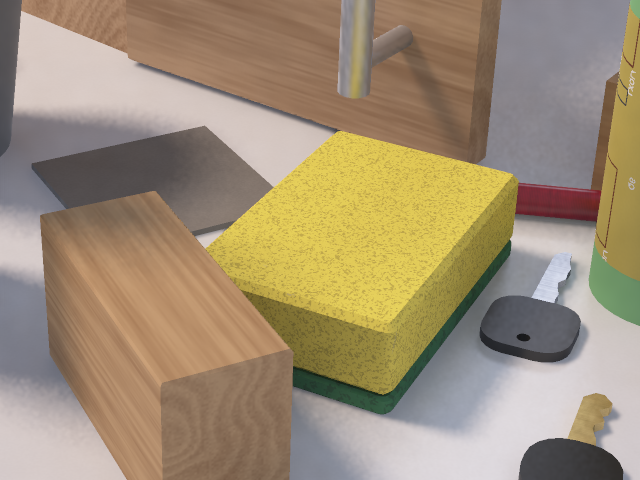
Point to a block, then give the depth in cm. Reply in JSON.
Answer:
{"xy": [164, 346], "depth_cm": 34.3}

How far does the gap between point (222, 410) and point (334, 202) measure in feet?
0.372

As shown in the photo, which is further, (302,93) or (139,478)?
(302,93)

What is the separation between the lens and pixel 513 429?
397 millimetres

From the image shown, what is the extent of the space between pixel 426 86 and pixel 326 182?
0.078 metres

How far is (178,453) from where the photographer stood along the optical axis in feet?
1.124

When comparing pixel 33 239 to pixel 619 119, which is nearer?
pixel 619 119

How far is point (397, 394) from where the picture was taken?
401mm

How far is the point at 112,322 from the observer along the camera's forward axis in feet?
1.161

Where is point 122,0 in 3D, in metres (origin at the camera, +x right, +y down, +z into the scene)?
(-0.079, -0.096, 0.591)

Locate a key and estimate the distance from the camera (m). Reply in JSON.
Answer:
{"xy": [534, 320], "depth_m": 0.436}

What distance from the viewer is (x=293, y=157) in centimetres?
52.8

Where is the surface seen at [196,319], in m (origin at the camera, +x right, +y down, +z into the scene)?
(-0.030, 0.019, 0.353)

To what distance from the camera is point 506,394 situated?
0.410m

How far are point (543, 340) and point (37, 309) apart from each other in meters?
0.149

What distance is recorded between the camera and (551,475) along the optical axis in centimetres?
37.5

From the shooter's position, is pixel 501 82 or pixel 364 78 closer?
pixel 364 78

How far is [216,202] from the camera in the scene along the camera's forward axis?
0.494 m

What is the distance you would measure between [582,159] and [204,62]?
148 millimetres
